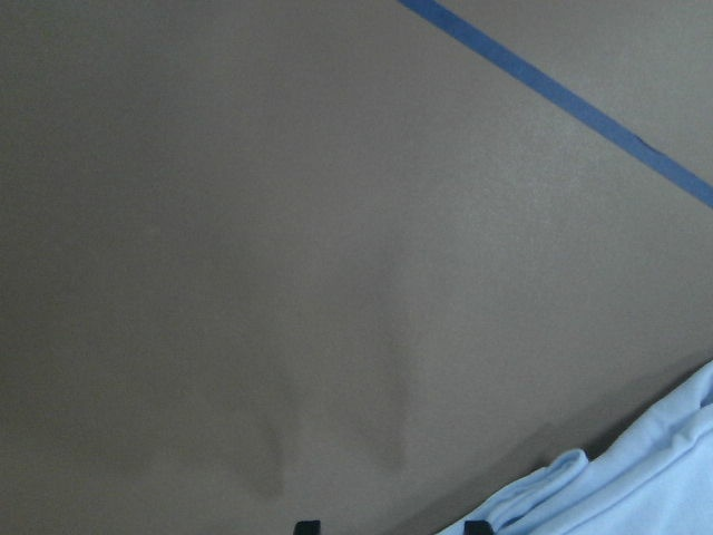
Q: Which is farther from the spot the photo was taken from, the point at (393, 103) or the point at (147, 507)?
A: point at (393, 103)
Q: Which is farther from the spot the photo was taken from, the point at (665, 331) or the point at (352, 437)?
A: point at (665, 331)
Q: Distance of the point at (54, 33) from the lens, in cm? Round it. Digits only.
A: 18
